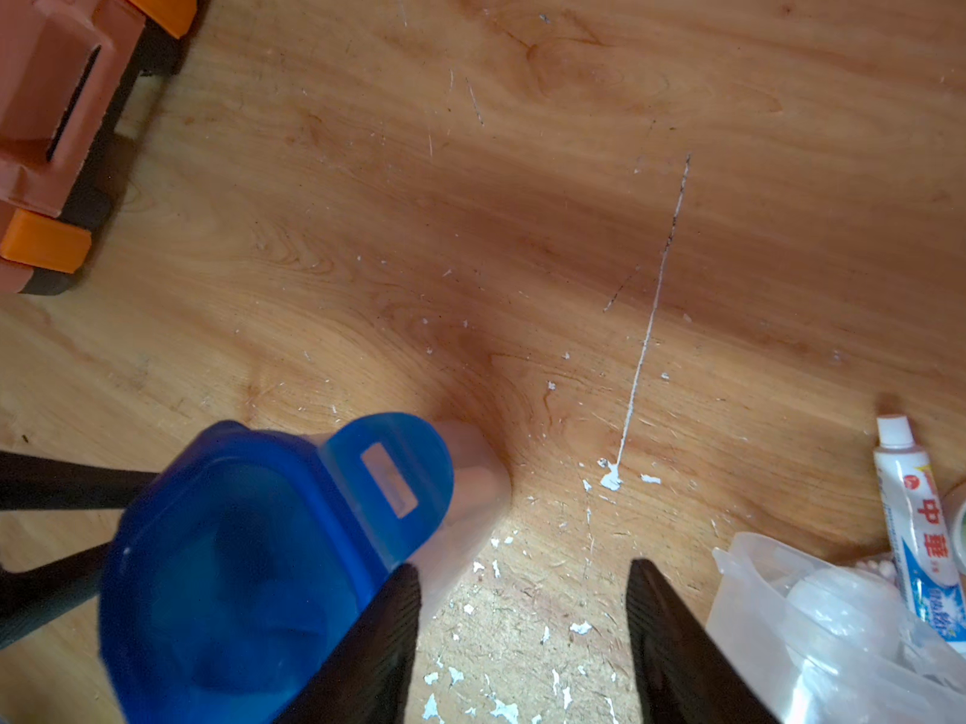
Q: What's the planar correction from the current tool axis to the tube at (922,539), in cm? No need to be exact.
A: Right 17 cm; down 6 cm.
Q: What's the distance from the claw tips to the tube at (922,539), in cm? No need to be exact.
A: 20 cm.
